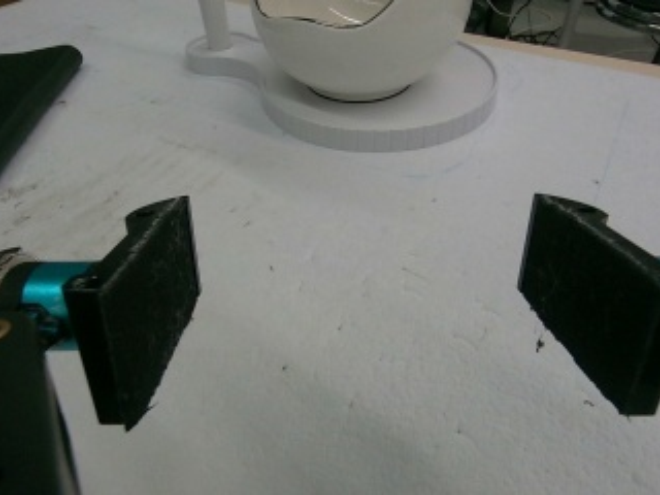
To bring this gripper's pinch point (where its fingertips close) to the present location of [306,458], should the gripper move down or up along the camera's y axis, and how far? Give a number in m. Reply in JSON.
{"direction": "down", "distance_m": 0.062}

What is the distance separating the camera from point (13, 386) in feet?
0.180

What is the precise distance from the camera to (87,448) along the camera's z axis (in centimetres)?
15.0

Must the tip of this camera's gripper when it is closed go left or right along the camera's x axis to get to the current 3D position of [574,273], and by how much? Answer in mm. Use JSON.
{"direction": "right", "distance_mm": 45}

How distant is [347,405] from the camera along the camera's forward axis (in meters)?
0.157

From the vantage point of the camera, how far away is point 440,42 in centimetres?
25.3

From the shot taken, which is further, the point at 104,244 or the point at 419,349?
the point at 104,244

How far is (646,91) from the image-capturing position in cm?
30.4

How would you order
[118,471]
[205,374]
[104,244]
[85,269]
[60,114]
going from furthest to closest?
[60,114], [104,244], [205,374], [118,471], [85,269]

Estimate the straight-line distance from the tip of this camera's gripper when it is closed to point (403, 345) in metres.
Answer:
0.072

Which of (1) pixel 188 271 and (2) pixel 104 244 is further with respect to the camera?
(2) pixel 104 244

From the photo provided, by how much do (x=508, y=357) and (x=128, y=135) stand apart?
0.269m

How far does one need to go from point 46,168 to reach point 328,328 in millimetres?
218

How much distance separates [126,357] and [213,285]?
4.86 inches

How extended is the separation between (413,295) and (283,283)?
57 mm

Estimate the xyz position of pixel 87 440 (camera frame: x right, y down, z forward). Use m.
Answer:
(-0.084, 0.067, 0.152)

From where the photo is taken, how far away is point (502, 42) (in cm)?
38.5

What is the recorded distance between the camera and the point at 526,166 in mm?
252

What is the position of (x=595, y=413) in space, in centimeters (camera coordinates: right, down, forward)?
(8.9, 5.6, 15.1)

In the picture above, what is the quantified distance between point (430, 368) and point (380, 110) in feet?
0.564

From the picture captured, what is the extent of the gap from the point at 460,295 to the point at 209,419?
110 millimetres

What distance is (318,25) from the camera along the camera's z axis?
0.236 metres

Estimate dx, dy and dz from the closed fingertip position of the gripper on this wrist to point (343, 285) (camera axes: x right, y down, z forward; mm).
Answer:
(-1, 10, 84)

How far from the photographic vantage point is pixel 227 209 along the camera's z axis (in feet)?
0.780

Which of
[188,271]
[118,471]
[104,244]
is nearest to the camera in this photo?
[188,271]

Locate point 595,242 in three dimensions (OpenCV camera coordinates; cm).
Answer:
(5.3, -0.1, 8.9)

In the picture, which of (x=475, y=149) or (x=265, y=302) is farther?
(x=475, y=149)
